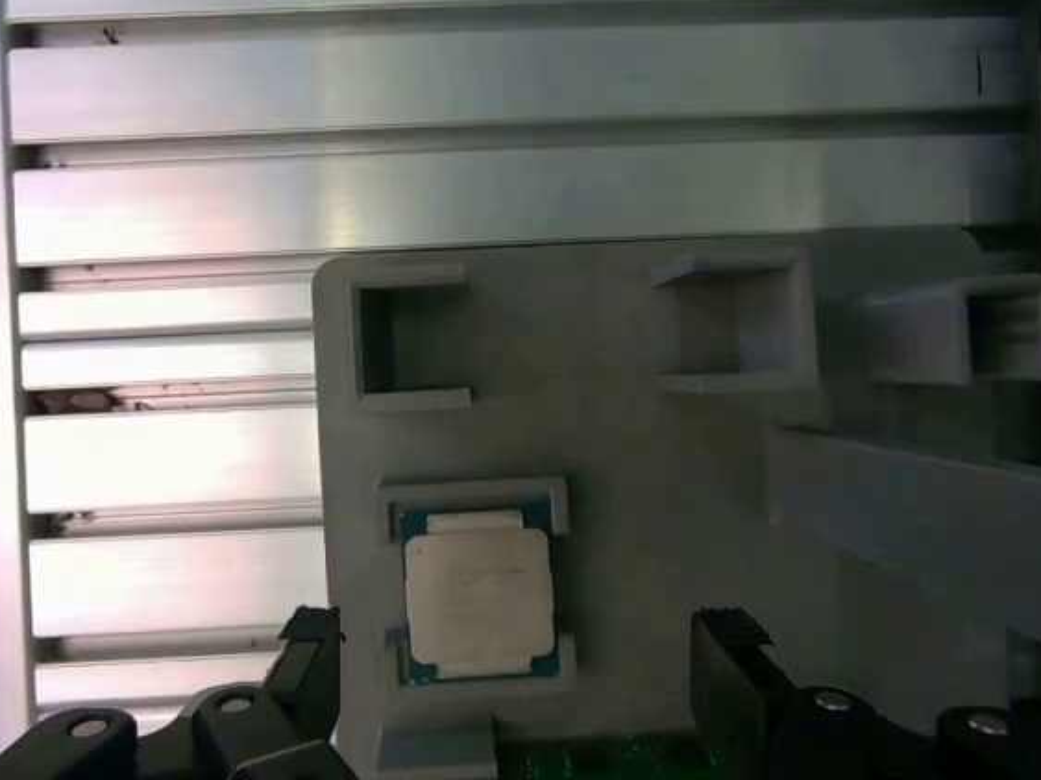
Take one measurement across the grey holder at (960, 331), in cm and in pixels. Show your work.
True span ~ 2.8 cm
Edges: (961, 280), (968, 383)
Span in pixels = sqrt((968 - 961)**2 + (383 - 280)**2) = 103 px
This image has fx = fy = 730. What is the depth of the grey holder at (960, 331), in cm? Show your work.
Distance from the camera = focal length * true span / span in pixels = 730 * 2.8 / 103 = 19.8 cm
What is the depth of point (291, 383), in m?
0.236
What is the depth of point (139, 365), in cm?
23.6
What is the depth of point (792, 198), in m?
0.241
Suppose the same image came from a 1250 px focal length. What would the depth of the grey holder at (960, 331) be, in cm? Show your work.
Distance from the camera = focal length * true span / span in pixels = 1250 * 2.8 / 103 = 34.0 cm
